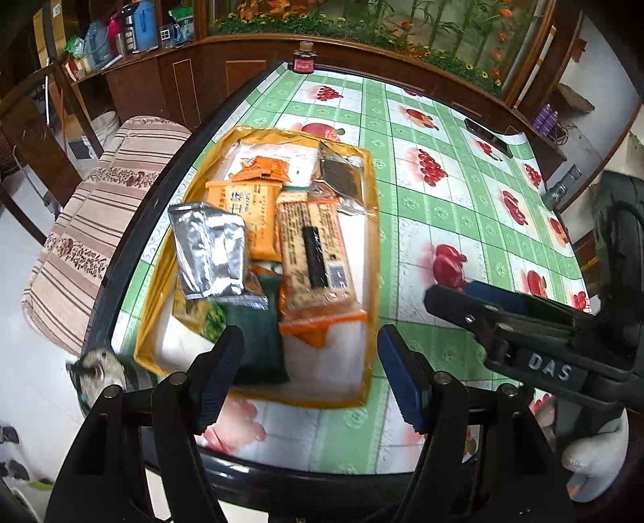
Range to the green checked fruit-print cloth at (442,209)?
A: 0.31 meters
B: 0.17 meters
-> A: 0.31 meters
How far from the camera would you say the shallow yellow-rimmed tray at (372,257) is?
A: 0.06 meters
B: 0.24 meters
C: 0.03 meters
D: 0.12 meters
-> B: 0.24 meters
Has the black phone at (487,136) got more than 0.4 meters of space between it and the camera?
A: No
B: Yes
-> B: Yes
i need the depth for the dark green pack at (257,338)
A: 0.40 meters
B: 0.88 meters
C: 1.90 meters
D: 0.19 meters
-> D: 0.19 meters
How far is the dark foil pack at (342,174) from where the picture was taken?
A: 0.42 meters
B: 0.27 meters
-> B: 0.27 meters
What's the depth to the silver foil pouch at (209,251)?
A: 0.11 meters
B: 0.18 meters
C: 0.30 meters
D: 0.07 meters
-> B: 0.18 meters
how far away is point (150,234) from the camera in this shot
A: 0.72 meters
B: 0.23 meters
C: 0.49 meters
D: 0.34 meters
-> B: 0.23 meters
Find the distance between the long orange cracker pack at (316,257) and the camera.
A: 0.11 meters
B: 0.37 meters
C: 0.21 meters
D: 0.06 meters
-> C: 0.21 meters
